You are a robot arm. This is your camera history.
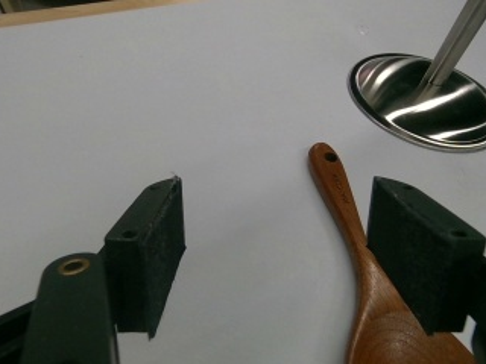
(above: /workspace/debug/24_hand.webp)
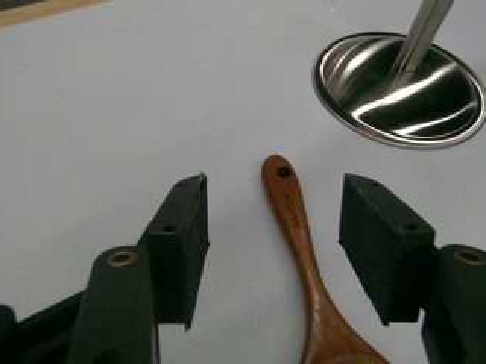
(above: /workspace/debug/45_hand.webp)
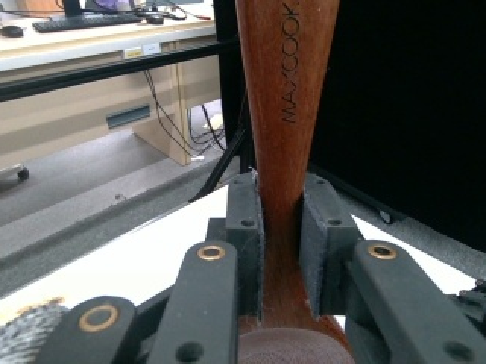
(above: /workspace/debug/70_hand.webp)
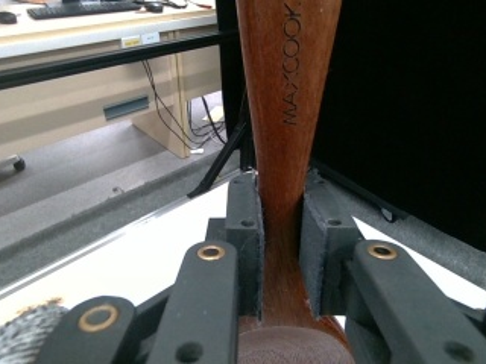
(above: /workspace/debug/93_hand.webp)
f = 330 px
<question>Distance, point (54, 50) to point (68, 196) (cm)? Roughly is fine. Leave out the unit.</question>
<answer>71</answer>
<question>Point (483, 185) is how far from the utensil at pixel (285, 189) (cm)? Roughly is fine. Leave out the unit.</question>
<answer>121</answer>
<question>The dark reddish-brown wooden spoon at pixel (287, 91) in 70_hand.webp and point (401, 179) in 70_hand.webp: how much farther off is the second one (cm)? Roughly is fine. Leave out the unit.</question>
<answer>118</answer>
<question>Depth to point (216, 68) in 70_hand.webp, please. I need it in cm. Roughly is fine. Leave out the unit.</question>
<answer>176</answer>
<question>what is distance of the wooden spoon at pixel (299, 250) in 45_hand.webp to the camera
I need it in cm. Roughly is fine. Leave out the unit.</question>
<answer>19</answer>
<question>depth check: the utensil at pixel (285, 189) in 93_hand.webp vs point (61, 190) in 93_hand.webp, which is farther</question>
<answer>point (61, 190) in 93_hand.webp</answer>
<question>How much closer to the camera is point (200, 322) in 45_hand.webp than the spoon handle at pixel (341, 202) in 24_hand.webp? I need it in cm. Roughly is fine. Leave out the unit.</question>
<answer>4</answer>
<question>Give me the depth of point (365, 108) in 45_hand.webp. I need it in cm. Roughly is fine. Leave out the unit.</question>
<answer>27</answer>
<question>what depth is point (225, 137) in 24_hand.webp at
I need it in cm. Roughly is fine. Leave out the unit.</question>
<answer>26</answer>
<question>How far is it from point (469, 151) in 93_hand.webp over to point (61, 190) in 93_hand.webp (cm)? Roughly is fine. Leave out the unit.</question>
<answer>171</answer>
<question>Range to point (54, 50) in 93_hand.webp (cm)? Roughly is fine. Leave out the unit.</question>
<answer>112</answer>
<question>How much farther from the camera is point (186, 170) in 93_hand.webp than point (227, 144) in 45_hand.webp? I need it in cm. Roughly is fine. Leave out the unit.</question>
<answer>153</answer>
